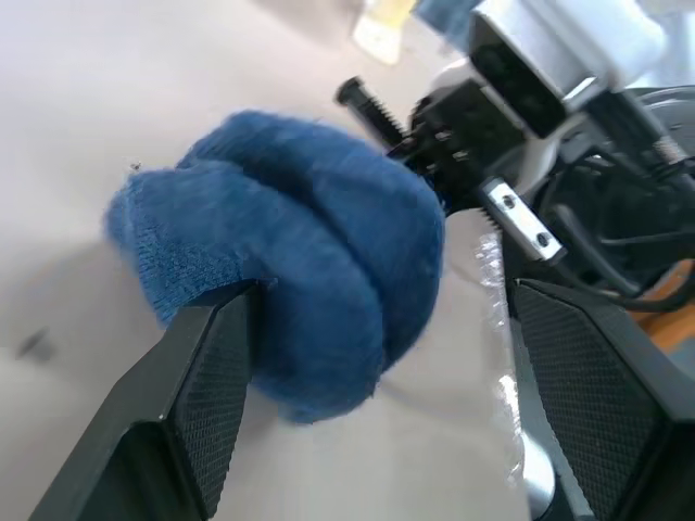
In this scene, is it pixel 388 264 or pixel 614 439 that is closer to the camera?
pixel 614 439

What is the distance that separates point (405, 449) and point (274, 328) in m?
0.077

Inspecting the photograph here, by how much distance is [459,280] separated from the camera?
0.226 meters

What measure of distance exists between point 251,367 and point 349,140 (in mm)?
56

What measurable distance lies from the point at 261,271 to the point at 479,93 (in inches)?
4.07

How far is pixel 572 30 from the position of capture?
10.0 cm

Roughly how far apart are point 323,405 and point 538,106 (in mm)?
94

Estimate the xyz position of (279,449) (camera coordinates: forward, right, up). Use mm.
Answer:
(119, -19, -53)

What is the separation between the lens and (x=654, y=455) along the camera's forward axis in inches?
2.24

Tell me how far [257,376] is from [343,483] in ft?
0.157

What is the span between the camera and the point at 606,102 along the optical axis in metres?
0.113

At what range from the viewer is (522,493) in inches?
6.41

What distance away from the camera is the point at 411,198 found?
93 millimetres

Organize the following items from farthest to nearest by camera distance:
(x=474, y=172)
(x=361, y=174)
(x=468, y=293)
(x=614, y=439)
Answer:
(x=468, y=293) → (x=474, y=172) → (x=361, y=174) → (x=614, y=439)

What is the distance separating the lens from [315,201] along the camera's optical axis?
96mm

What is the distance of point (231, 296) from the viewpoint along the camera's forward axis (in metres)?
0.084

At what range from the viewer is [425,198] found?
0.094 meters

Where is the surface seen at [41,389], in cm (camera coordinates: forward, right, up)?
(9.8, -7.1, -3.0)

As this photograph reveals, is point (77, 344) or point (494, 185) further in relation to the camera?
point (494, 185)

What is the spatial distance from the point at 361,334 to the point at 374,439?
0.217 feet

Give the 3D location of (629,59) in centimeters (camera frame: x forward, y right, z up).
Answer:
(9.8, 6.5, 4.7)

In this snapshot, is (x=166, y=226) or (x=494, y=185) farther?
(x=494, y=185)

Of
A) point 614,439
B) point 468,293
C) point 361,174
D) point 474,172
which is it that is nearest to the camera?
point 614,439
